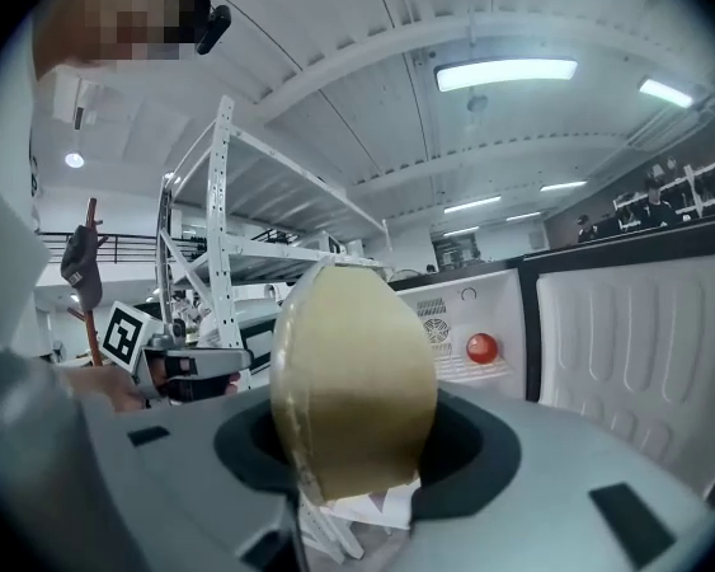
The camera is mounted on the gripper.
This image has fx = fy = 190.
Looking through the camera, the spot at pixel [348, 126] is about 1.643 m away.
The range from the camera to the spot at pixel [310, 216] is 1.412 m.
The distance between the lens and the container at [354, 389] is 0.075 m.
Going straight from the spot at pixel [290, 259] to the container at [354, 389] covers 0.708 m.
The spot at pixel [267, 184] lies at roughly 0.866 m from the camera.
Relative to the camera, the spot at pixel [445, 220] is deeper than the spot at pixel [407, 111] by 2.729 m.
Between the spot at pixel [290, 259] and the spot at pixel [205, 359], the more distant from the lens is the spot at pixel [290, 259].
